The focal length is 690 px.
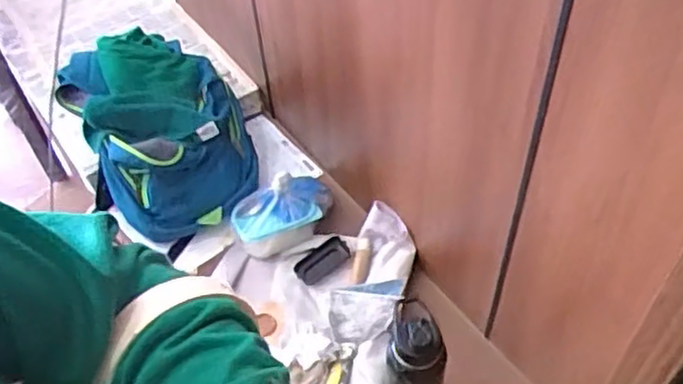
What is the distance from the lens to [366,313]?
1.137m

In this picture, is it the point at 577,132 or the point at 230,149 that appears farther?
the point at 230,149

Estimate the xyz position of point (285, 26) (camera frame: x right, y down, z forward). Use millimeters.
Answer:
(-107, -319, 1317)

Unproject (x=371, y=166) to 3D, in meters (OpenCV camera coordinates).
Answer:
(0.055, -0.047, 1.274)

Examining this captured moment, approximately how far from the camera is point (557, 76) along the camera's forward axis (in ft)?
2.400

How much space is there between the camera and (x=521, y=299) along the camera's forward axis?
3.356 ft

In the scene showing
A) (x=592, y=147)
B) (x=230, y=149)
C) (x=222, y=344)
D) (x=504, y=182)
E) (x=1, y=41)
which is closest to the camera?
(x=222, y=344)

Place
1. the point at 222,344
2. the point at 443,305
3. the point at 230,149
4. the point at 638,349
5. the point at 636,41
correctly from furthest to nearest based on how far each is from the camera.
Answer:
1. the point at 230,149
2. the point at 443,305
3. the point at 636,41
4. the point at 222,344
5. the point at 638,349

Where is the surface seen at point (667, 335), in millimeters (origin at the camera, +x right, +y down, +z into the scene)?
(124, 55, 262)

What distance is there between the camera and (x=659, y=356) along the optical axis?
27.2 cm

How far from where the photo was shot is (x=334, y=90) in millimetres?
1282

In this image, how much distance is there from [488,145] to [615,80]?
0.260 metres

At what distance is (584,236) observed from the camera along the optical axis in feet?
2.648

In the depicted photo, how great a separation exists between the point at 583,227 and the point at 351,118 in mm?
566

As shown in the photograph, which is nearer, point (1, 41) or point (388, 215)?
point (388, 215)

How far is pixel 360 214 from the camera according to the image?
4.223 ft

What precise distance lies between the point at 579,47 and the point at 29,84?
1.143m

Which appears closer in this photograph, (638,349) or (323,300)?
(638,349)

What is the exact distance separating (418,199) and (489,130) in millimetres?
316

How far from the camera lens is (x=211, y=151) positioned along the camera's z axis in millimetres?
1205

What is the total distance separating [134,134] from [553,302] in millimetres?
721

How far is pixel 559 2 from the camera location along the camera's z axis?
68.2 centimetres

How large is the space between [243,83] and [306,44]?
0.203m
